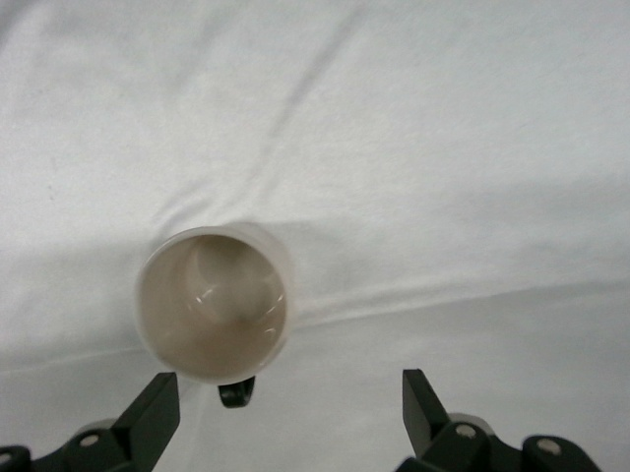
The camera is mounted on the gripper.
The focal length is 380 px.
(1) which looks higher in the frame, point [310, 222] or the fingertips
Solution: Point [310, 222].
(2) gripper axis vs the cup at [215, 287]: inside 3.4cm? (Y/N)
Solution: N.
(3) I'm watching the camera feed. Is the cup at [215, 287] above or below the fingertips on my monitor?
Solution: Above.
